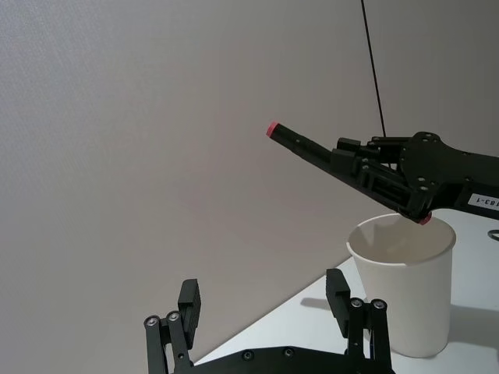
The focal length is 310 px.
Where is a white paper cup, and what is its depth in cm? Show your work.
Position in the image: (394, 276)
Endpoints: (362, 282), (450, 288)
Apparent span = sqrt((450 - 362)**2 + (288 - 282)**2) = 88 px
Actual span ~ 7.3 cm
Distance = focal length * actual span / apparent span = 310 * 7.3 / 88 = 25.7 cm
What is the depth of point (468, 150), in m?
0.57
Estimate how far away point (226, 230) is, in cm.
35.3
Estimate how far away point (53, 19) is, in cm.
25.2
